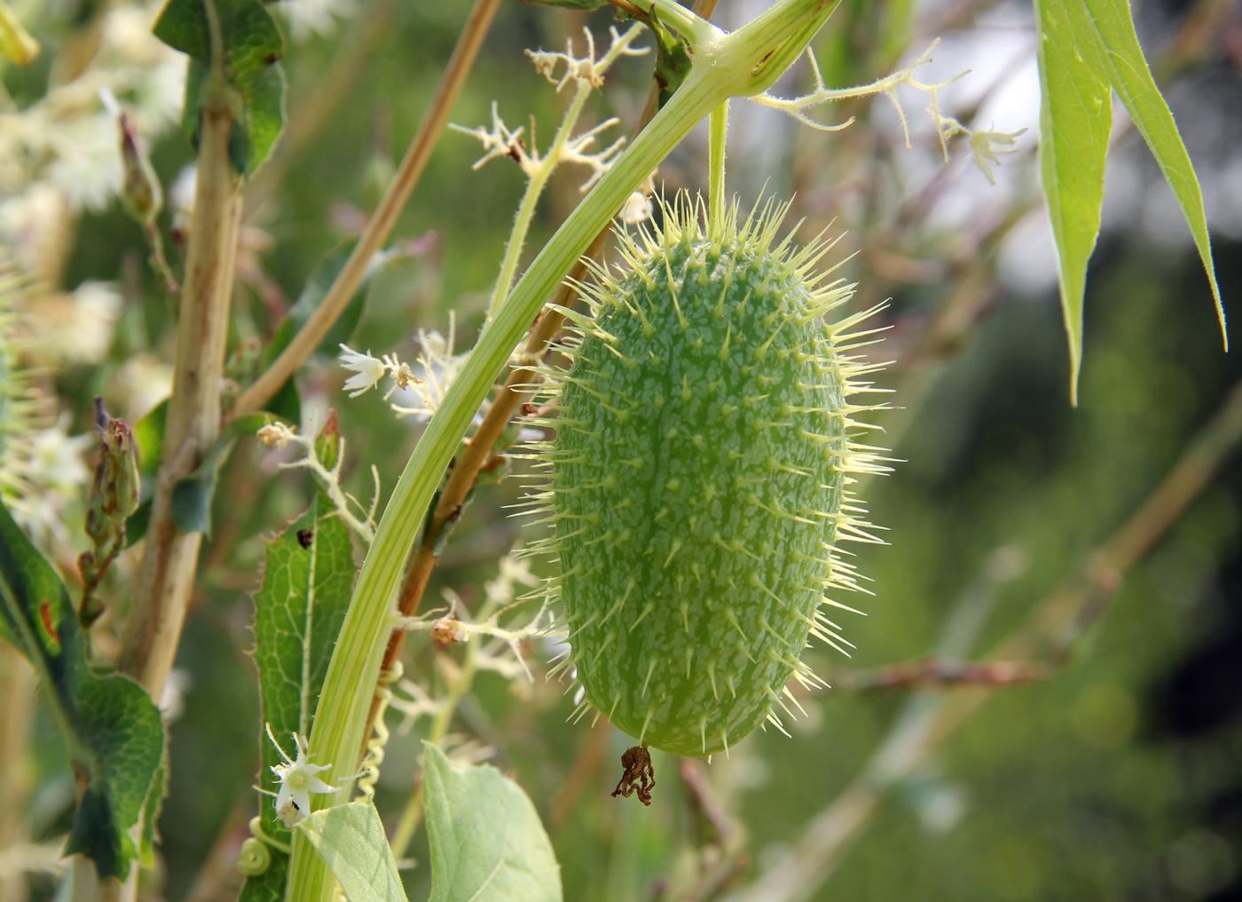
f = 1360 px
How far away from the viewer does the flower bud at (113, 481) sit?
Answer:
4.8 inches
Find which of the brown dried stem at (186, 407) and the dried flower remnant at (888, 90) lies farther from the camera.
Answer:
the brown dried stem
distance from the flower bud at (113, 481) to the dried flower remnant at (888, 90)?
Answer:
3.0 inches
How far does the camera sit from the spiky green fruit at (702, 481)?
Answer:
4.6 inches
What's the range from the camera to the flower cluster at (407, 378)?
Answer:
4.7 inches
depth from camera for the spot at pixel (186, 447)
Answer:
5.3 inches
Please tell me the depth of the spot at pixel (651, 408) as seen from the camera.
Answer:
4.7 inches
